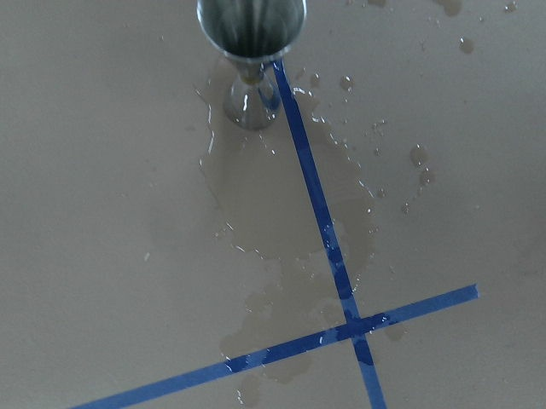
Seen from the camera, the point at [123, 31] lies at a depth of 29.0 cm.
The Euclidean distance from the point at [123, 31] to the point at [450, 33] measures 24.6 cm.
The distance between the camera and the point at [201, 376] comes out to 27.3 cm.
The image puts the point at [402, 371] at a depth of 27.9 cm.
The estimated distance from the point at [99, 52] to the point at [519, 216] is 33.1 cm.
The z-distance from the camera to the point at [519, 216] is 29.2 cm.
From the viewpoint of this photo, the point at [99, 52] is 28.8 cm away.
